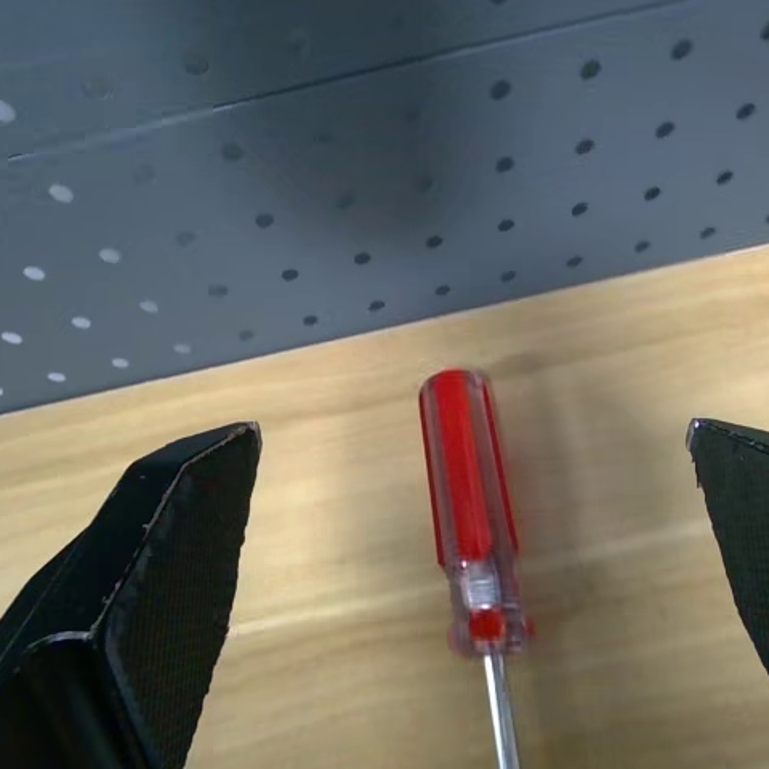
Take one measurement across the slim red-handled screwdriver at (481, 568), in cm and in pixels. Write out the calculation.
Physical span ≈ 1.9 cm
Opposite edges: (445, 573), (515, 564)
Span in the image = √((515 − 445)² + (573 − 564)²) = 71 px
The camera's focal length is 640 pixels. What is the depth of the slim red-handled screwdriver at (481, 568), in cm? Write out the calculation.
Distance from the camera = focal length × physical span ÷ span in the image = 640 × 1.9 ÷ 71 = 17.1 cm
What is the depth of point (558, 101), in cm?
17.7
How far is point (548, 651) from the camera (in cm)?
17.7
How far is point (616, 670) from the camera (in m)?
0.172
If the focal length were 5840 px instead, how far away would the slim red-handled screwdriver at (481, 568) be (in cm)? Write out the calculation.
Distance from the camera = focal length × physical span ÷ span in the image = 5840 × 1.9 ÷ 71 = 156.3 cm
